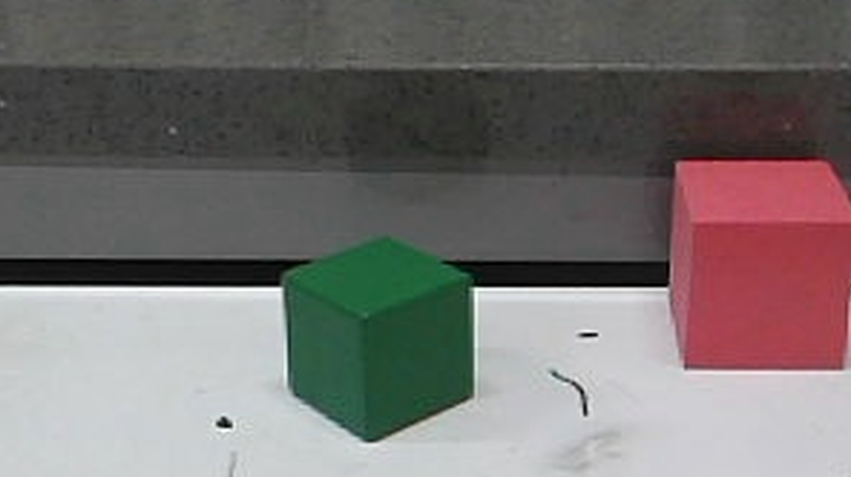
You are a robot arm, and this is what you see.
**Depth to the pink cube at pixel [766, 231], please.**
roughly 49.4 cm

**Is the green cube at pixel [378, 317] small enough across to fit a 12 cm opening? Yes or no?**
yes

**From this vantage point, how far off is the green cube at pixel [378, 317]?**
roughly 46.1 cm

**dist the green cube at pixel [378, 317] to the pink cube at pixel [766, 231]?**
roughly 14.1 cm

